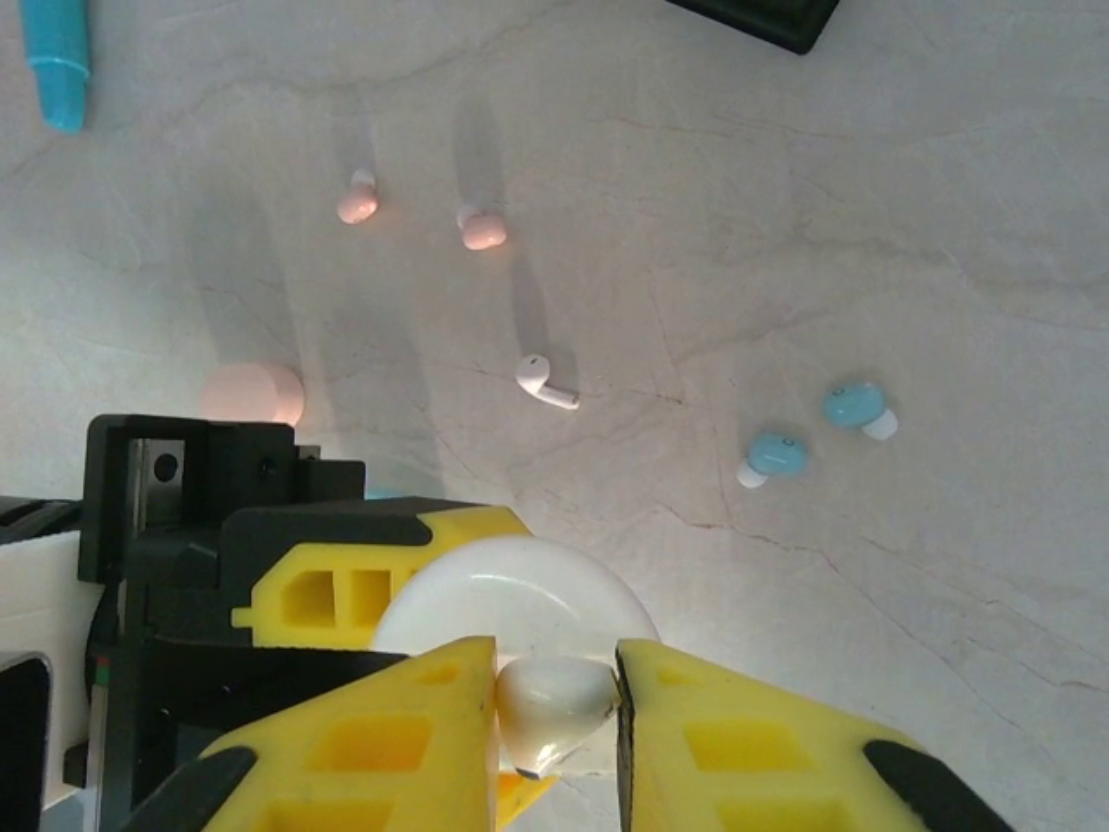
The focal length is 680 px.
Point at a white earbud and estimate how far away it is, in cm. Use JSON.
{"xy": [555, 694], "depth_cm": 8.8}
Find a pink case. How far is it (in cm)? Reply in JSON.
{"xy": [252, 396], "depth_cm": 35.4}
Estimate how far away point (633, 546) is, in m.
0.303
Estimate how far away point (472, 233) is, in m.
0.314
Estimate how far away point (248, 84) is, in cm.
37.9
